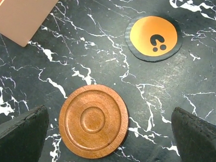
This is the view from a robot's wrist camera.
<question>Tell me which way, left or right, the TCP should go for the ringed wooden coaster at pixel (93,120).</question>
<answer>Left.</answer>
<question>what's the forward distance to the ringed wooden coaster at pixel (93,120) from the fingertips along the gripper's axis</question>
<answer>~7.6 cm.</answer>
